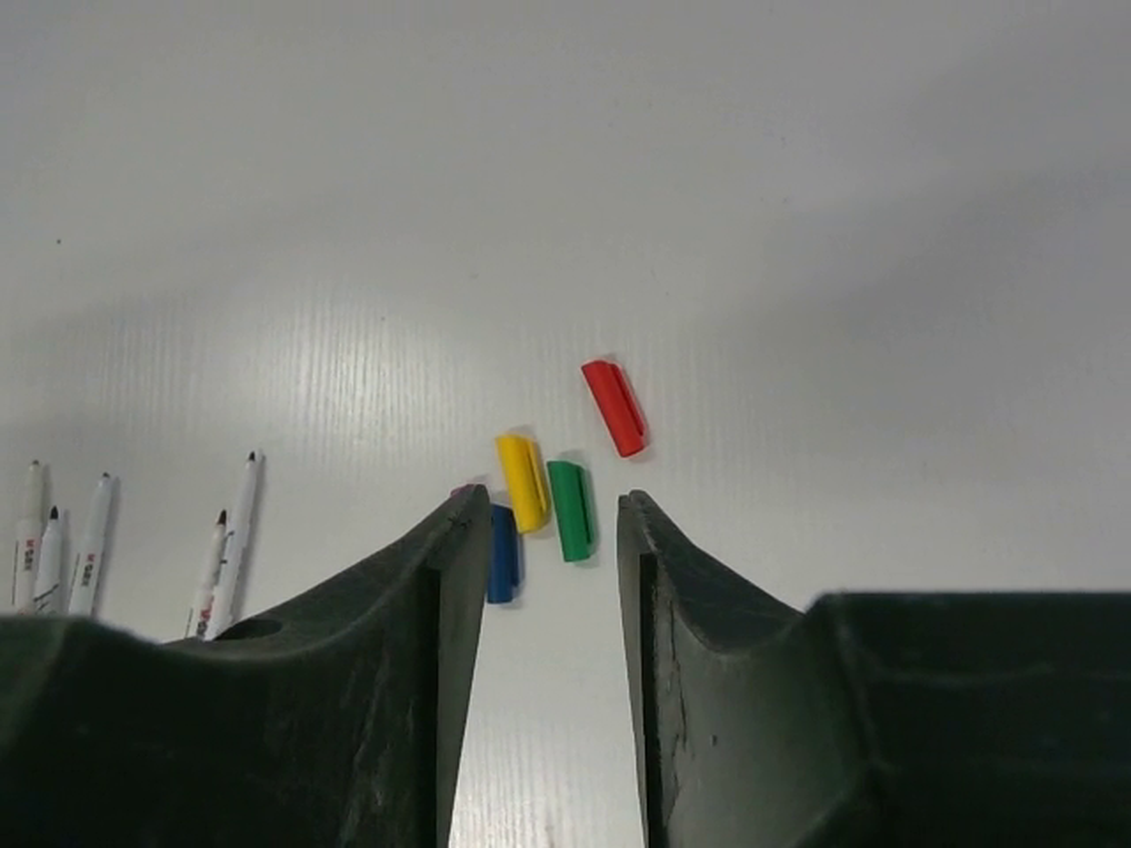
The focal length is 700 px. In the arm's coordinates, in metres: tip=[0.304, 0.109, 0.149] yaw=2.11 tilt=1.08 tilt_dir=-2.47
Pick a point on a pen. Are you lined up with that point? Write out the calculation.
Pen: at (89, 555)
Spot straight below the gripper: (653, 522)
Gap right in the image ~ -0.273 m
Gap up in the image ~ -0.016 m
Image right, in the arm's axes = (cos(yaw), sin(yaw)) = (cos(2.11), sin(2.11)) = (-0.513, 0.858)
Image up, in the arm's axes = (-sin(yaw), cos(yaw)) = (-0.858, -0.513)
Move = gap right * image right + gap up * image up = -0.273 * (-0.513, 0.858) + (-0.016) * (-0.858, -0.513) = (0.154, -0.226) m
Target = tip + move = (0.304, 0.109) + (0.154, -0.226) = (0.458, -0.117) m
Length of the move = sqrt(0.154**2 + (-0.226)**2) = 0.273 m
Lined up (within 0.02 m)? 0.273 >= 0.02, so no
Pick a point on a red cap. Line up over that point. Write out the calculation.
Red cap: at (607, 380)
Spot straight below the gripper: (653, 522)
Gap right in the image ~ -0.017 m
Gap up in the image ~ 0.058 m
Image right, in the arm's axes = (cos(yaw), sin(yaw)) = (cos(2.11), sin(2.11)) = (-0.513, 0.858)
Image up, in the arm's axes = (-sin(yaw), cos(yaw)) = (-0.858, -0.513)
Move = gap right * image right + gap up * image up = -0.017 * (-0.513, 0.858) + 0.058 * (-0.858, -0.513) = (-0.041, -0.044) m
Target = tip + move = (0.304, 0.109) + (-0.041, -0.044) = (0.263, 0.065) m
Length of the move = sqrt((-0.041)**2 + (-0.044)**2) = 0.060 m
Already lined up (within 0.02 m)? 0.060 >= 0.02, so no
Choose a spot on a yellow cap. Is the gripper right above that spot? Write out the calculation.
Yellow cap: at (516, 449)
Spot straight below the gripper: (653, 522)
Gap right in the image ~ -0.055 m
Gap up in the image ~ 0.031 m
Image right, in the arm's axes = (cos(yaw), sin(yaw)) = (cos(2.11), sin(2.11)) = (-0.513, 0.858)
Image up, in the arm's axes = (-sin(yaw), cos(yaw)) = (-0.858, -0.513)
Move = gap right * image right + gap up * image up = -0.055 * (-0.513, 0.858) + 0.031 * (-0.858, -0.513) = (0.002, -0.063) m
Target = tip + move = (0.304, 0.109) + (0.002, -0.063) = (0.306, 0.046) m
Length of the move = sqrt(0.002**2 + (-0.063)**2) = 0.063 m
Lined up (within 0.02 m)? 0.063 >= 0.02, so no
